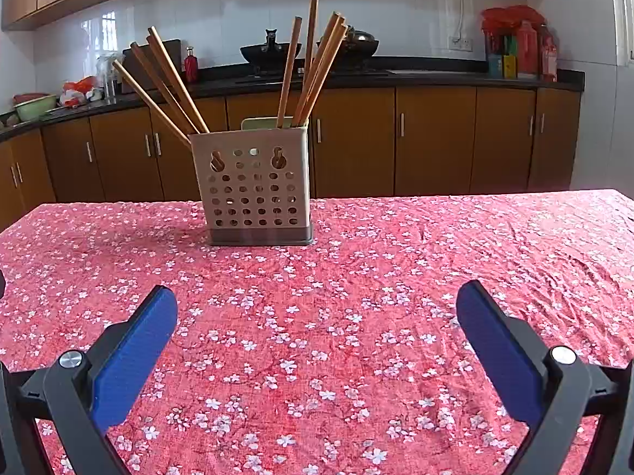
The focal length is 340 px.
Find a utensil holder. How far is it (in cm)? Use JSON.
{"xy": [252, 176], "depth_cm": 37.3}
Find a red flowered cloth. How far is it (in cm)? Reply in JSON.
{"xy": [319, 395], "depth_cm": 20.6}
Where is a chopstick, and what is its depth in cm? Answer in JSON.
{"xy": [161, 114], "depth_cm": 34.6}
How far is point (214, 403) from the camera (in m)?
0.20
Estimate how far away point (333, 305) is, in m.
0.30
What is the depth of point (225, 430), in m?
0.17
